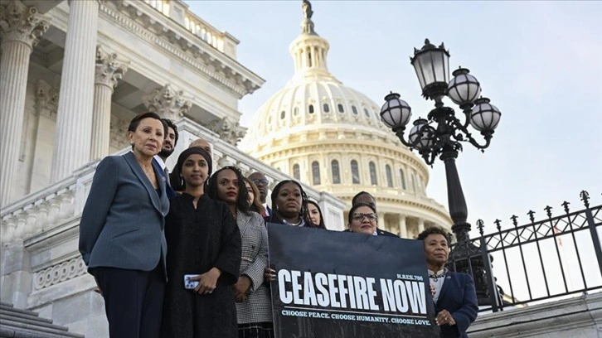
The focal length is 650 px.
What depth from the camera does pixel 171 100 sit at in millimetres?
20844

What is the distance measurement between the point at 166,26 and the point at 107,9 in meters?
2.26

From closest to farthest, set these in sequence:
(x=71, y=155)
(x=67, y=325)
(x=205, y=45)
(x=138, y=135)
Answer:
(x=138, y=135) < (x=67, y=325) < (x=71, y=155) < (x=205, y=45)

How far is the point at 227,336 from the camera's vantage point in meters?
3.66

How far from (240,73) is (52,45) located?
6.83 m

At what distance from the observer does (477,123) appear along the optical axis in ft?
36.7

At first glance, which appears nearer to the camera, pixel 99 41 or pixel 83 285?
pixel 83 285

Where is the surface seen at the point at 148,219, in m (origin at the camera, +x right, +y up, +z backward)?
(-0.88, -0.29, -3.75)

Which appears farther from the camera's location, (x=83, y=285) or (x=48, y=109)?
(x=48, y=109)

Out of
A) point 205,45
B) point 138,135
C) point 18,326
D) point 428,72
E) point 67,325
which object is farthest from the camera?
point 205,45

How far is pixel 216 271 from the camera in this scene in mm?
3801

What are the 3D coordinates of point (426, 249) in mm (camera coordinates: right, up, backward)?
(1021, -657, -5289)

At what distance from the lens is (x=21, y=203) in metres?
11.7

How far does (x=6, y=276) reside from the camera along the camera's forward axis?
10.5m

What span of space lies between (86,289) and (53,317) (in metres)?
0.90

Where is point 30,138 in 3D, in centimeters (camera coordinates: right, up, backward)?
(-801, 90, -1925)

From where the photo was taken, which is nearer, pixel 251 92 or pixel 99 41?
pixel 99 41

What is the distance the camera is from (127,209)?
3760mm

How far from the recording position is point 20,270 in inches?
411

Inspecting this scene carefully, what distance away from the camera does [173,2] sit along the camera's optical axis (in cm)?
2228

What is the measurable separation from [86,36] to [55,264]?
25.0 ft

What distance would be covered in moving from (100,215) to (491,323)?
18.1 feet

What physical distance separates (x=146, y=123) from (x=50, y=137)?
17.1 meters
